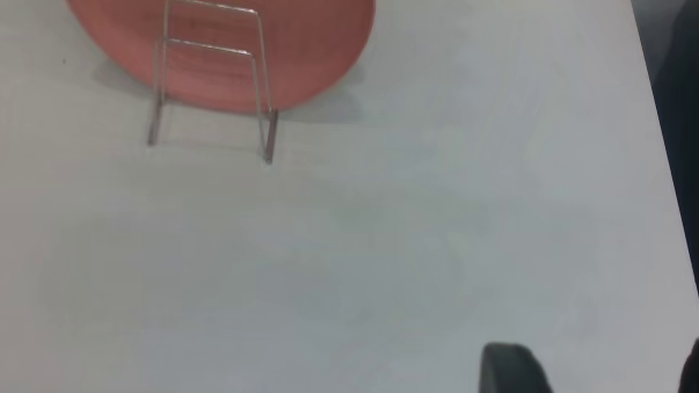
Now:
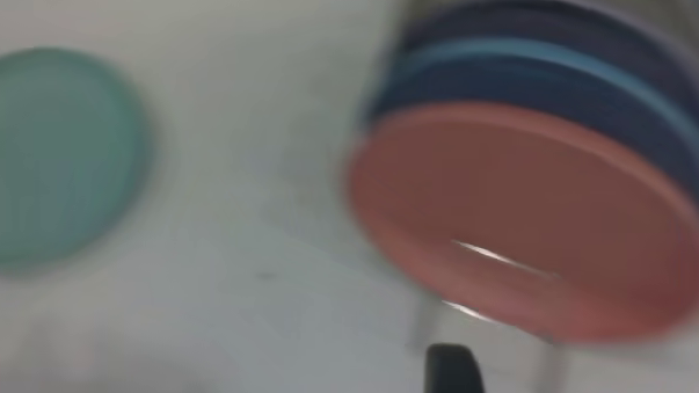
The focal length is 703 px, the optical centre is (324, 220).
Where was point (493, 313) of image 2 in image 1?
[215, 104]
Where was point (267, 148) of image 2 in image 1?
out of view
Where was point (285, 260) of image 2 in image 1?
[9, 87]
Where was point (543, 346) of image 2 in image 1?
[261, 125]
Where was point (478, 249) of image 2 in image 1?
[193, 44]
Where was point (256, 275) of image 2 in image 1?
out of view
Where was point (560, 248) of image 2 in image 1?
[259, 24]
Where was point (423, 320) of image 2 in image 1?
[155, 119]
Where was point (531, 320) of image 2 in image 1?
[248, 103]
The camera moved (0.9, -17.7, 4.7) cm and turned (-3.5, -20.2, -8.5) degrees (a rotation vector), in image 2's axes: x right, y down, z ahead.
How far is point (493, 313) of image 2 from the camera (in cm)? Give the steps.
Match in image 1: (215, 104)
Lens distortion: small
Corrected for the turn = (215, 104) rotated by (3.5, 20.2, 8.5) degrees = (487, 61)
Disparity in y = 61 - 313 = -252 px
Pixels from centre = 61 - 220 = -159 px
Depth = (focal length · move down - pixels from centre · move ahead) / disparity = (703 · (-17.7) - (-159) · 4.7) / (-252) = (-12443.1 - (-747.3)) / (-252) = -11695.8 / (-252) = 46.4 cm
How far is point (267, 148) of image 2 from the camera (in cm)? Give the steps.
Match in image 1: out of view, so can't triangulate
Depth ≈ 55.2 cm
